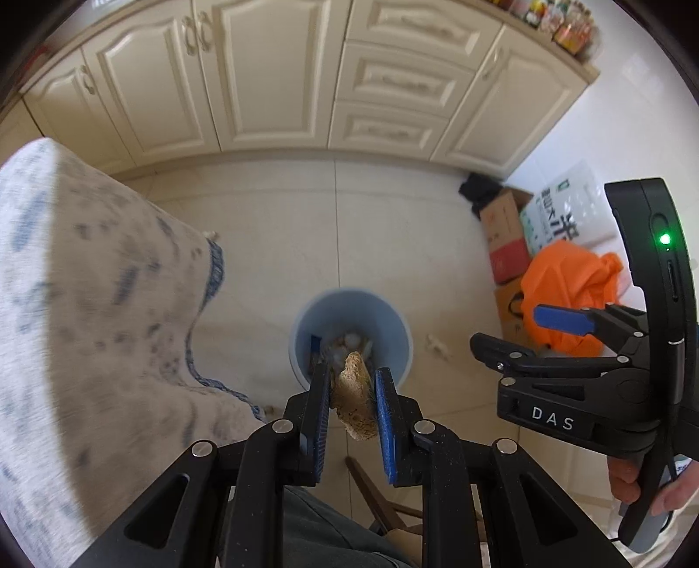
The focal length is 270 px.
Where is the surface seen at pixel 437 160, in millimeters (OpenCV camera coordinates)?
(338, -562, 906)

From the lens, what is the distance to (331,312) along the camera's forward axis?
0.611m

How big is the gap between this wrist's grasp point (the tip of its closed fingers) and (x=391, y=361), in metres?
0.492

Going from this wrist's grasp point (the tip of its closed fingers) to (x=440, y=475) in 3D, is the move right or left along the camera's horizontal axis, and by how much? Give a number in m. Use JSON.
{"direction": "right", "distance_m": 0.024}

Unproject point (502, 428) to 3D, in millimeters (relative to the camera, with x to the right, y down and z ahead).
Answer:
(506, 400, 739)

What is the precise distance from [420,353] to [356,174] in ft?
2.204

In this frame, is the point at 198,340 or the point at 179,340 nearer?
the point at 179,340

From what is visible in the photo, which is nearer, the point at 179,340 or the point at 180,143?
the point at 179,340

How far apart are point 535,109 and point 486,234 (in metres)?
0.532

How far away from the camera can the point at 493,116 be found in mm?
654

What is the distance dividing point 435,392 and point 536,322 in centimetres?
61.9

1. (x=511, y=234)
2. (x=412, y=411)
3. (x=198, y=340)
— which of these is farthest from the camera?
(x=511, y=234)

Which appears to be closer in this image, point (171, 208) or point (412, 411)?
point (412, 411)

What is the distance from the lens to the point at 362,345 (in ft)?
2.322

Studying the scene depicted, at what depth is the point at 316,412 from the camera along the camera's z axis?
88 millimetres

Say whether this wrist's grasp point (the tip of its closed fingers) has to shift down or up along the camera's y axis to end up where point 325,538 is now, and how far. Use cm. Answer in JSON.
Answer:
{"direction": "down", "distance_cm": 24.8}

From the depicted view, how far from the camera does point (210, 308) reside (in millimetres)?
720

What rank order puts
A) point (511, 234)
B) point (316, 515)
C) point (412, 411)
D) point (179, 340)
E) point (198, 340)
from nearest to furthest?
point (412, 411) < point (179, 340) < point (316, 515) < point (198, 340) < point (511, 234)

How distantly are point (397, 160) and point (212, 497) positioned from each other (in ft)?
3.577

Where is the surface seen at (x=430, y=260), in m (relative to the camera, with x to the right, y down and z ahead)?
(0.267, -0.155, 0.869)

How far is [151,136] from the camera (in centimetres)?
62.3

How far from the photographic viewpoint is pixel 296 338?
0.494 metres

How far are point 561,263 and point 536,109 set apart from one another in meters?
0.582

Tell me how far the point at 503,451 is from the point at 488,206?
3.448 feet

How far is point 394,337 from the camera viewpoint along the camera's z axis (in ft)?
1.921

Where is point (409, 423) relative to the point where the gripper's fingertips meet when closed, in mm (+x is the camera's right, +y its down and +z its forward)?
(20, 4, -46)

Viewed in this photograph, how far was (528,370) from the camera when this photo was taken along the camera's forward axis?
105 mm
